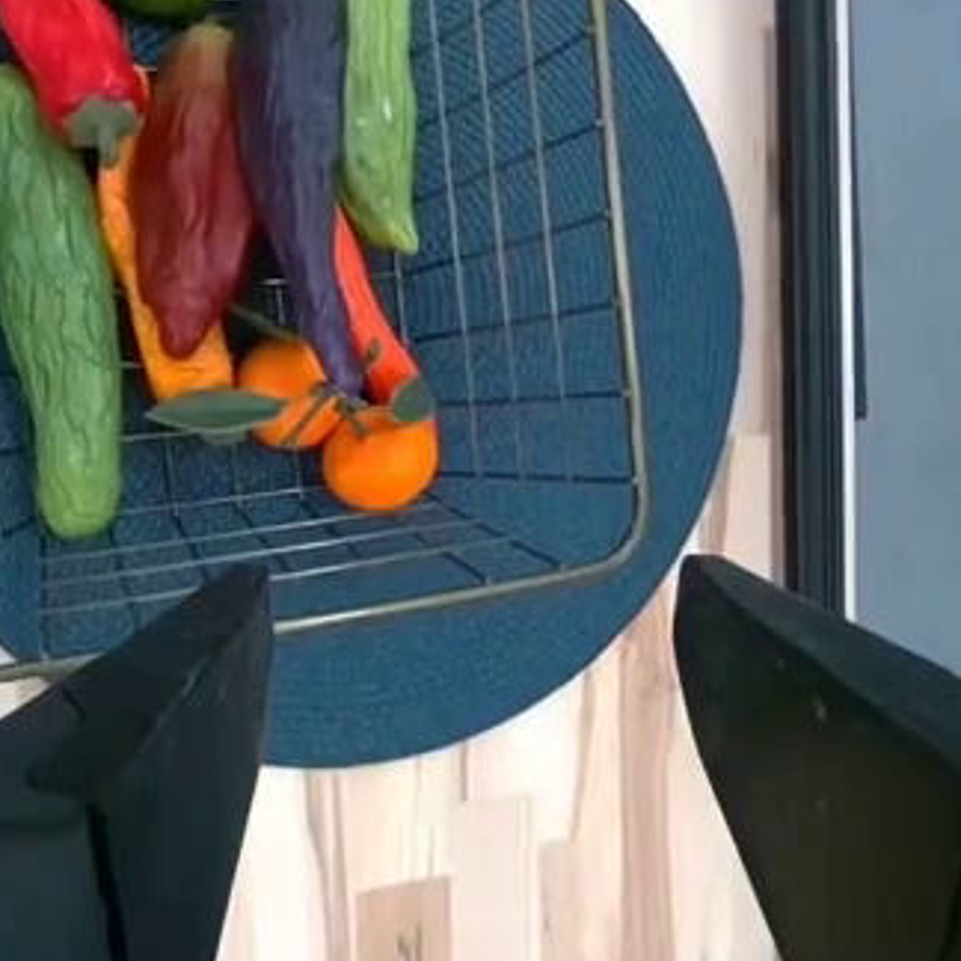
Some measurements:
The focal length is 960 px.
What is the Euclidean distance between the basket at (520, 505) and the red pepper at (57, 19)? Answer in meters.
0.265
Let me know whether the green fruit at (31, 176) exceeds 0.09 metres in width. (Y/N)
N
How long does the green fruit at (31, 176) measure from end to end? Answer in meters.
0.163
